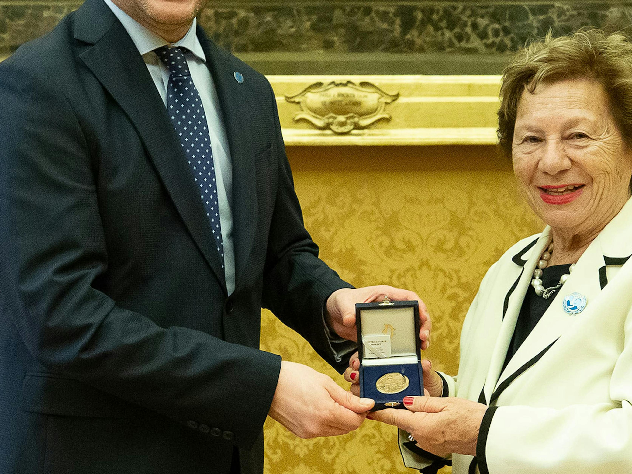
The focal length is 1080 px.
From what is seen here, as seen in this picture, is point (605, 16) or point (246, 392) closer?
point (246, 392)

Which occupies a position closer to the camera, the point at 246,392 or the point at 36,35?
the point at 246,392

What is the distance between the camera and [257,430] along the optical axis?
188cm

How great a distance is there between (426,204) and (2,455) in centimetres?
239

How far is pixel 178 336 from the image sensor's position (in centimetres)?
183

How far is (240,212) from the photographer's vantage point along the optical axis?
2.03 meters

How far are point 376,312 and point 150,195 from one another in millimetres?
453

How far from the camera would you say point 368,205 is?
160 inches

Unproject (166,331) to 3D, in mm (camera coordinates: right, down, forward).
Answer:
(-249, 158, 1825)

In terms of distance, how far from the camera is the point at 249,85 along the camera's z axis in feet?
7.26

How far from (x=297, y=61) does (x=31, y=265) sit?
2281 millimetres

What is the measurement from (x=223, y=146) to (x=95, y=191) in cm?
31

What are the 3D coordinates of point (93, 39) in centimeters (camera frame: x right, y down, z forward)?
(-40, -36, 195)

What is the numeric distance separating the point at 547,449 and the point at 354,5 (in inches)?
98.1

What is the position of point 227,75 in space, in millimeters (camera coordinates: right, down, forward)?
(-178, -326, 2160)

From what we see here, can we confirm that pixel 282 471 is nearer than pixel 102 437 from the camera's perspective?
No

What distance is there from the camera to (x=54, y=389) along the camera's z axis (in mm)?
1895

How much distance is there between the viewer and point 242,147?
2075 mm

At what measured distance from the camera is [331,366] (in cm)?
341

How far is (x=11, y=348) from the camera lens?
6.40 feet

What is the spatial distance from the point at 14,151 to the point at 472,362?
947 millimetres
